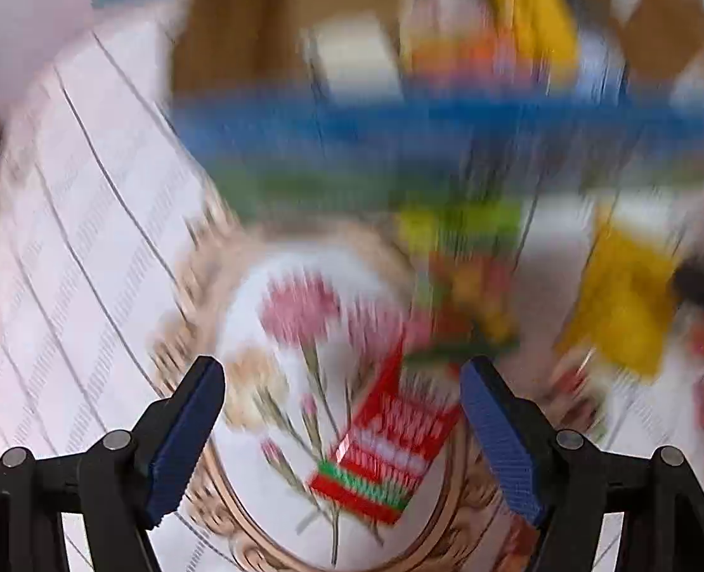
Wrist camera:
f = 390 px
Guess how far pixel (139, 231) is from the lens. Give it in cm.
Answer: 23 cm, roughly.
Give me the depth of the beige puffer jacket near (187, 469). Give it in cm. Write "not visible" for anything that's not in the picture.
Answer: not visible
